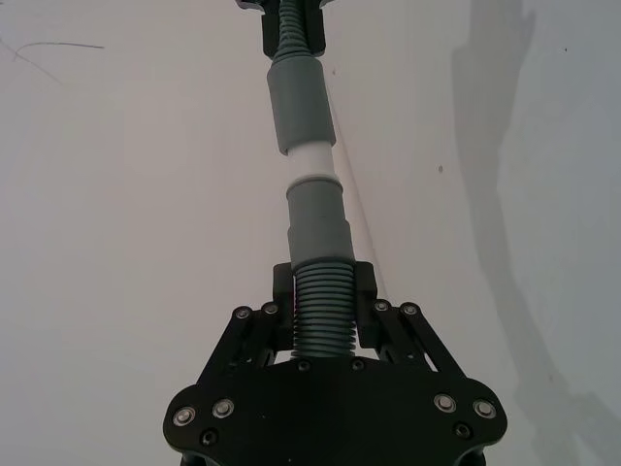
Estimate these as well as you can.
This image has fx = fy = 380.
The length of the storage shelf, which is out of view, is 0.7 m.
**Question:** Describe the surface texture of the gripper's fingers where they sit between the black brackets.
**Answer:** Ribbed, with closely spaced ridges

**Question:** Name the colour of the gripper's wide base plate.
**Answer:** Black

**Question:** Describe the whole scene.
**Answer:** A black gripper mechanism with silver-coloured screws comes in from the bottom of the view, with grey ribbed and smooth cylindrical parts extending up the middle. A short white section shows between the grey parts. Behind it is a plain pale surface with a few thin dark lines at the upper left and a soft grey shadow or stain down the right side.

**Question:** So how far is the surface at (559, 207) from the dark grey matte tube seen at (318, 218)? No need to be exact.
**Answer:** around 11 centimetres

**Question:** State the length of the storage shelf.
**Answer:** 0.7 m

